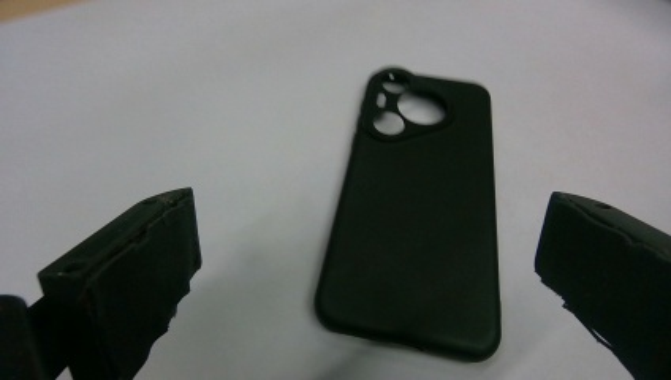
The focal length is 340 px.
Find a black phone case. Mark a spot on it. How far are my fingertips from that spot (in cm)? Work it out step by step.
Where the fingertips would meet: at (367, 210), depth ≈ 11.2 cm
Black phone case: at (420, 220), depth ≈ 16.4 cm
Ahead = object depth - fingertip depth = 16.4 - 11.2 = 5.2 cm
Right of the fingertips ≈ 3.0 cm
Down from the fingertips ≈ 0.8 cm
Total distance = √(ahead² + right² + down²) = √(5.2² + 3.0² + 0.8²) = 6.1 cm
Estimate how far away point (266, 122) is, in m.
0.212
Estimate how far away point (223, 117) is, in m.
0.214
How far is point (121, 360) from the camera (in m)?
0.061
